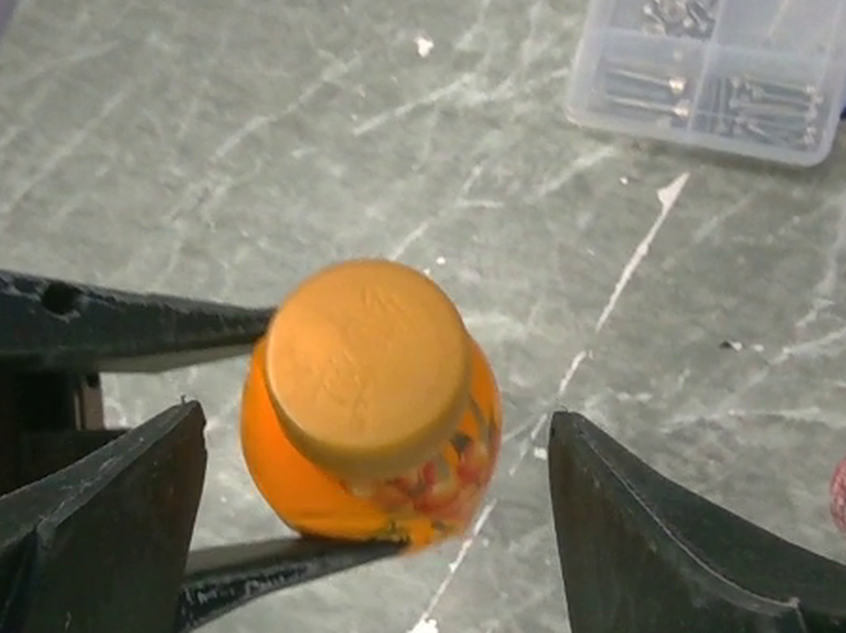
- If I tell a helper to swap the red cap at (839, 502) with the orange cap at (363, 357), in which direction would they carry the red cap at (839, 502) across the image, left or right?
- left
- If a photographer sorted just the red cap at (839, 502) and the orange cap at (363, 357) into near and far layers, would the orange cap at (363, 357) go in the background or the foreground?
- the foreground
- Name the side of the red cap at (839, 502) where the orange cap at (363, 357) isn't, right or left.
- right
